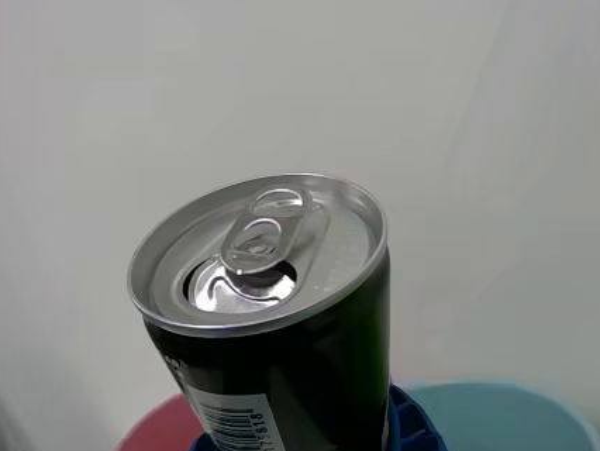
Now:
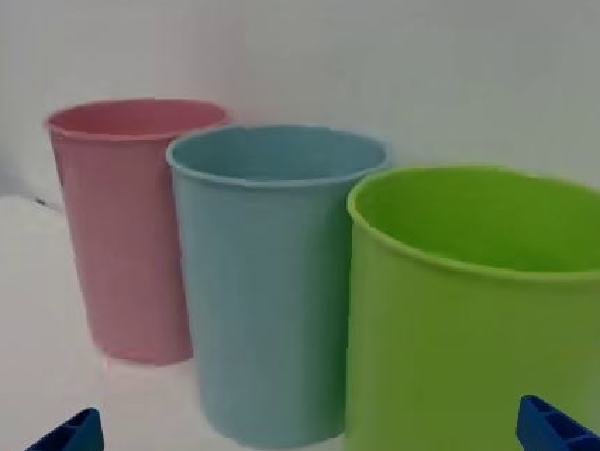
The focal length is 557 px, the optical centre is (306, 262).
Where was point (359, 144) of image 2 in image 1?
[526, 403]
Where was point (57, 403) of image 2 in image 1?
out of view
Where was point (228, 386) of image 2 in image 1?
out of view
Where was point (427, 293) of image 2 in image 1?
out of view
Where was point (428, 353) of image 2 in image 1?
out of view
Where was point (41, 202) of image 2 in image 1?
out of view
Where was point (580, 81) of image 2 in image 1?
out of view
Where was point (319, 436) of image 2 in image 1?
out of view
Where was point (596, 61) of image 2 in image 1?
out of view
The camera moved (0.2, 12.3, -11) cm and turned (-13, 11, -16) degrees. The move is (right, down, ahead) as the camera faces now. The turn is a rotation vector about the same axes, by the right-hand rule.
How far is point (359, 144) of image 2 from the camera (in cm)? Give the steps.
Same point in image 1: (526, 403)
Lens distortion: small
Corrected for the turn = (526, 403) rotated by (13, -11, 16) degrees = (379, 307)
Disparity in y = 307 - 144 = 163 px
Pixels from centre = 307 - 262 = 45 px
Depth = (focal length * move down - pixels from centre * move ahead) / disparity = (557 * 12.3 - 45 * (-11)) / 163 = (6851.1 - (-495)) / 163 = 7346.1 / 163 = 45.1 cm
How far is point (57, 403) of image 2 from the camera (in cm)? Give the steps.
Same point in image 1: out of view, so can't triangulate
Depth by eye ~ 47.9 cm
